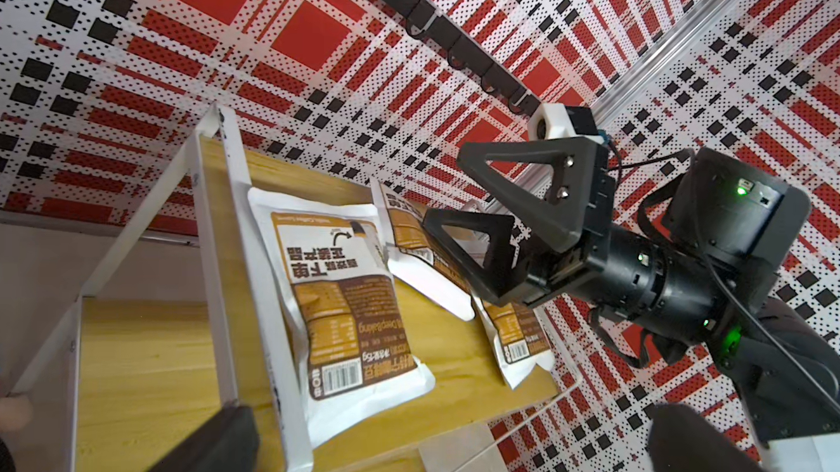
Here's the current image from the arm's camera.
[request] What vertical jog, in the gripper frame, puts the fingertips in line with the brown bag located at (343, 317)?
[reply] It's 6.5 cm down.
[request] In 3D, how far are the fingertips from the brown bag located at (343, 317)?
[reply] 13.2 cm away.
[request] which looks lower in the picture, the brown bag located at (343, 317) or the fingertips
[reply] The fingertips are lower in the picture.
